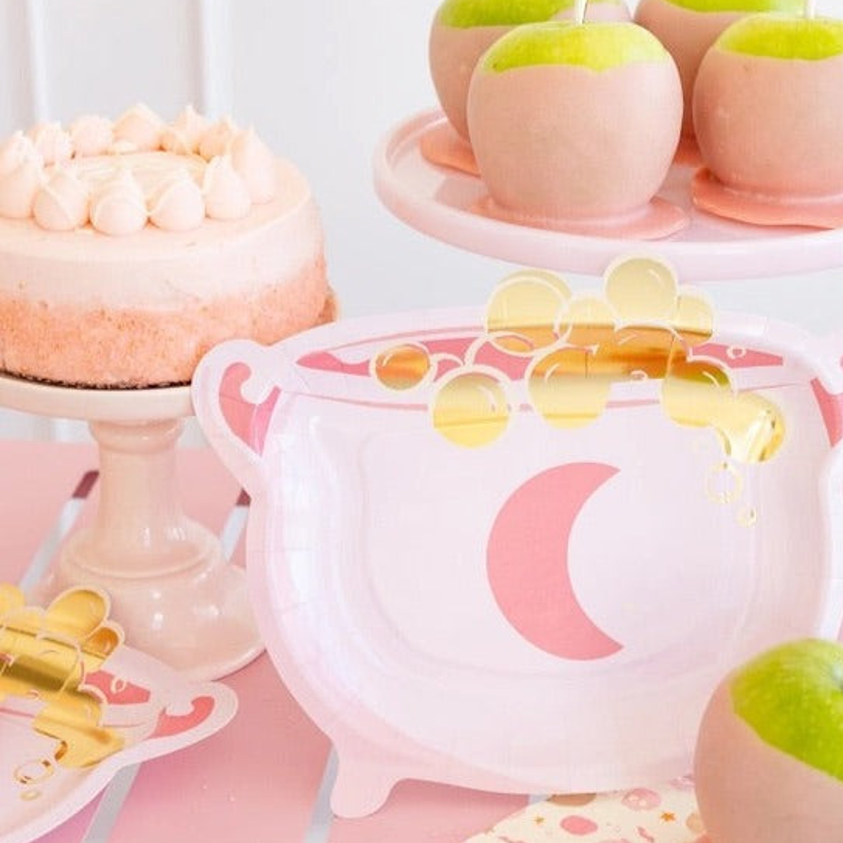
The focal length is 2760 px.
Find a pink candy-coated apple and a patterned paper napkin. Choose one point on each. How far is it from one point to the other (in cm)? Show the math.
Pink candy-coated apple: at (575, 121), depth ~ 90.8 cm
Patterned paper napkin: at (579, 840), depth ~ 94.2 cm
Difference across the image ~ 24.3 cm
Depth difference = 94.2 - 90.8 = 3.4 cm
Distance = sqrt(difference across the image**2 + depth difference**2) = sqrt(24.3**2 + 3.4**2) = 24.5 cm
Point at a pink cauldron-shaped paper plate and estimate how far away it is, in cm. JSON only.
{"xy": [536, 533], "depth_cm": 99.0}
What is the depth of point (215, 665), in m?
1.051
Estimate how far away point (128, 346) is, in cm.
97.0
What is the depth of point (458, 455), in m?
0.988
